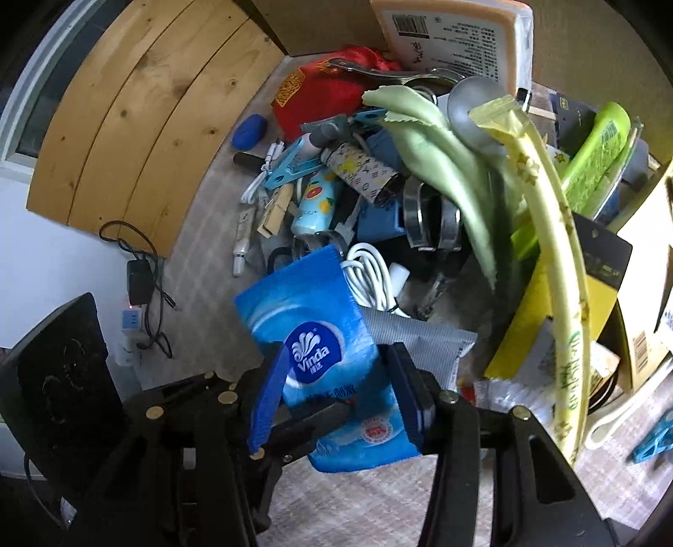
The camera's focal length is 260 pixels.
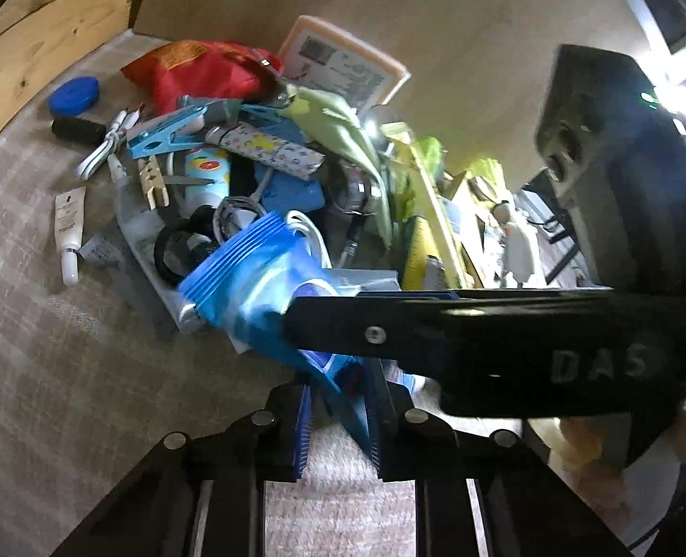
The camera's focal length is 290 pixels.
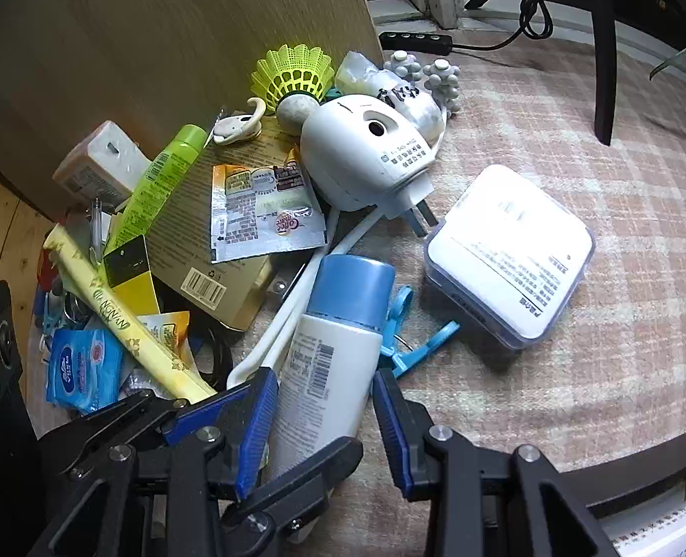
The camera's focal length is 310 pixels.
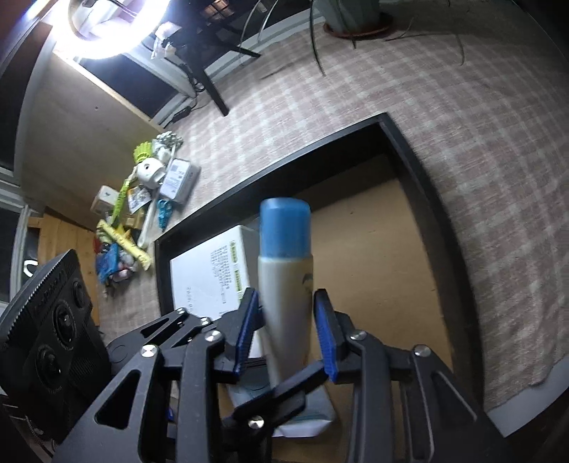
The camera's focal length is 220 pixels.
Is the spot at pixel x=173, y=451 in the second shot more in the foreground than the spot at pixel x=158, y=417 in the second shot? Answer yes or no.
yes
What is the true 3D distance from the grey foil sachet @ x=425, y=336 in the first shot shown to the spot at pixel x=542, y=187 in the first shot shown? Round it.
3in
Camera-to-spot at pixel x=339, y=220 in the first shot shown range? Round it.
7in
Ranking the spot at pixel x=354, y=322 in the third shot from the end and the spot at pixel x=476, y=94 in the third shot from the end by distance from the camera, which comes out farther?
the spot at pixel x=476, y=94 in the third shot from the end
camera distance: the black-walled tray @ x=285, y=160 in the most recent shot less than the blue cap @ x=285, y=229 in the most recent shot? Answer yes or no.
no
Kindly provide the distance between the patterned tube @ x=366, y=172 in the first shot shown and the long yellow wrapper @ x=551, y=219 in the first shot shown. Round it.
4in
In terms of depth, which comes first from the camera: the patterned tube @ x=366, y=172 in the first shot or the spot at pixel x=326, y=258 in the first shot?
the spot at pixel x=326, y=258 in the first shot
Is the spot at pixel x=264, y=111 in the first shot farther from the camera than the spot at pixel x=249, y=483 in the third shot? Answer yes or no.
yes
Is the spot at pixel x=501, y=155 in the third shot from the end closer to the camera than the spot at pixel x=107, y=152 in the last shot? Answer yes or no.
yes
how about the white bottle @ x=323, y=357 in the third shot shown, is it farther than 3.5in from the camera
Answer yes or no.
yes
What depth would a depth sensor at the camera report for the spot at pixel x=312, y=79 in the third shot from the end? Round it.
7in
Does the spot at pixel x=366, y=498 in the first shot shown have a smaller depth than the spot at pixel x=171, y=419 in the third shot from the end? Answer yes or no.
no
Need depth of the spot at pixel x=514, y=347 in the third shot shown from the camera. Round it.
5in
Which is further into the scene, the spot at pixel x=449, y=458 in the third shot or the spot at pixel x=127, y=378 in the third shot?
the spot at pixel x=127, y=378 in the third shot
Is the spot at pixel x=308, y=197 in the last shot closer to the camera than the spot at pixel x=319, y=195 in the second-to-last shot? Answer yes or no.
no
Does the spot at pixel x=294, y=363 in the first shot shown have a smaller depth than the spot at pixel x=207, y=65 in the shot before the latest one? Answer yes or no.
yes
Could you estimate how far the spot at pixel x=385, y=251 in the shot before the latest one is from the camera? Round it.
7in
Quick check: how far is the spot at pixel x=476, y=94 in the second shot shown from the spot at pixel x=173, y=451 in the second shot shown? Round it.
13in
